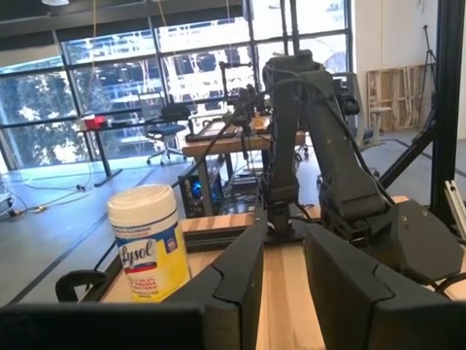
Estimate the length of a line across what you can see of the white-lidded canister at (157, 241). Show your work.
Physical span ~ 10.1 cm
Opposite edges: (120, 252), (183, 234)
Span in the image = sqrt((183 - 120)**2 + (252 - 234)**2) = 66 px
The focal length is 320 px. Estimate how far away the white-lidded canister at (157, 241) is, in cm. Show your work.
Depth = focal length * physical span / span in the image = 320 * 10.1 / 66 = 49.0 cm
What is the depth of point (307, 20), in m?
4.594
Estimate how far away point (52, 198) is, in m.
4.000
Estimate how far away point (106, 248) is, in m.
2.691
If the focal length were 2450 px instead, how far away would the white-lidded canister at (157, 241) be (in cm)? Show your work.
Depth = focal length * physical span / span in the image = 2450 * 10.1 / 66 = 374.9 cm
